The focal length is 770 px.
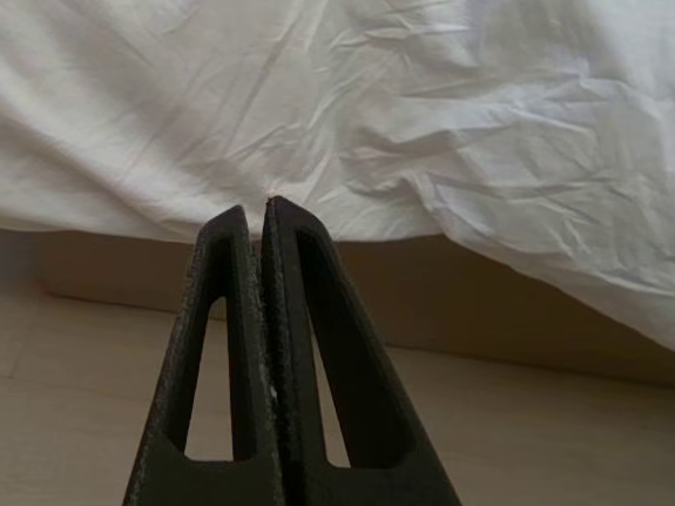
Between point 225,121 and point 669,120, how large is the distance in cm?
28.6

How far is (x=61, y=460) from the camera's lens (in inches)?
31.24

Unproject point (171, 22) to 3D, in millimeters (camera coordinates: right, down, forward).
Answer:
(-115, -162, 531)

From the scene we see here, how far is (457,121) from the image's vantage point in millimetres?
560

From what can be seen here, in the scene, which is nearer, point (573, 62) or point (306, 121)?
point (573, 62)

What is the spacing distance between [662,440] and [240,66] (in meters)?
0.664

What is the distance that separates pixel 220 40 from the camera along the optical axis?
54.0 cm

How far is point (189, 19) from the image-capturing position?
1.742 feet

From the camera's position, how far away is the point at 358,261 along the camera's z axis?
0.850m

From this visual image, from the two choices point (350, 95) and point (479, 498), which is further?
point (479, 498)

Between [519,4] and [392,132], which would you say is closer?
[519,4]

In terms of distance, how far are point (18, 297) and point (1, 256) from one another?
0.081m

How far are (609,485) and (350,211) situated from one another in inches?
18.11

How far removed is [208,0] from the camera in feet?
1.727

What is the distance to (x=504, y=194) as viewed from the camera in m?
0.562

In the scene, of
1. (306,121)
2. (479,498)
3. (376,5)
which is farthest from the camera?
(479,498)

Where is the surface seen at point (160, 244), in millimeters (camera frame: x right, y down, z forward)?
(-200, -10, 857)

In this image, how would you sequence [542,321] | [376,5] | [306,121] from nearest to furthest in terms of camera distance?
[376,5] < [306,121] < [542,321]

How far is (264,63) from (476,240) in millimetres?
199

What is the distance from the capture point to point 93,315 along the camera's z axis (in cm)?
93.4

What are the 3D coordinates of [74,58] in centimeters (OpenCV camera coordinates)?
(-19.2, -14.4, 54.5)

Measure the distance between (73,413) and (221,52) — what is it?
1.596 feet

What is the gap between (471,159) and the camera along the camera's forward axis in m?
0.564
